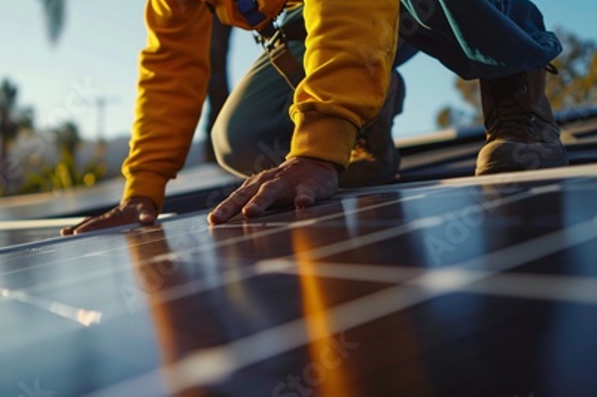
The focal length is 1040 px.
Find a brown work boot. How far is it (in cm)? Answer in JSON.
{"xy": [377, 144], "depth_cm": 195.7}
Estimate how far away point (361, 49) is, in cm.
177.2
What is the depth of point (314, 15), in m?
1.785
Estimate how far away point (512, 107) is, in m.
1.884
